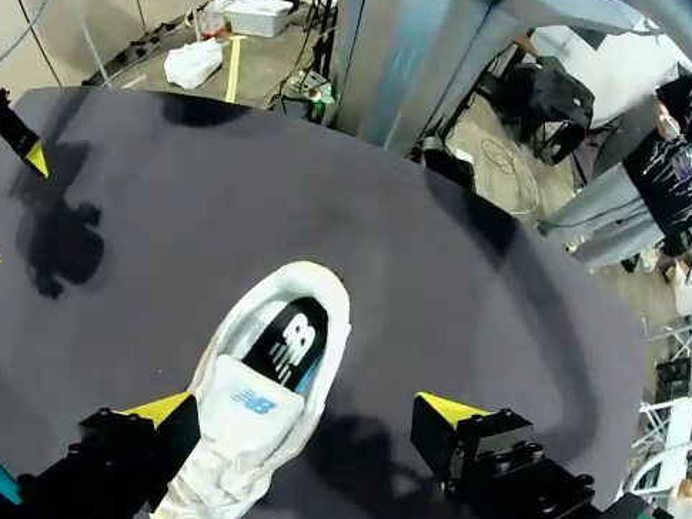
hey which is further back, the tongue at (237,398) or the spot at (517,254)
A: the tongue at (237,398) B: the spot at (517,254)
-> B
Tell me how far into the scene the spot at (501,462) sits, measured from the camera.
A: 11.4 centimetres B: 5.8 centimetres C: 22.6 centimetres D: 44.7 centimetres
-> B
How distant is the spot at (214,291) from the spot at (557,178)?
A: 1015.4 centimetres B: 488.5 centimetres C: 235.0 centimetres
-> C
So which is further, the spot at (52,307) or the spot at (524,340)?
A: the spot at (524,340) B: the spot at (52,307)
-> A
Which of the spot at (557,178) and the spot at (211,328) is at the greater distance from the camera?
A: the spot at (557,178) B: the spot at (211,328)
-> A
